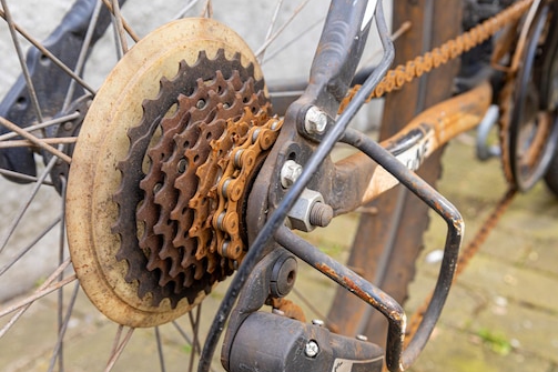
How far does the camera sit from the hex nut at (306, 211)? Report lengths in inches. Just the number.

22.2

How far does the camera sit from the rusty metal disc at (112, 169)? Report lengths in inches. Just the number.

21.2

will need to grip the hex nut at (306, 211), how wide is it
Report lengths in inches. Just the number.

0.7

What's your best estimate of how long the rusty metal disc at (112, 169) is? Report lengths in inches. Just the number.

5.3

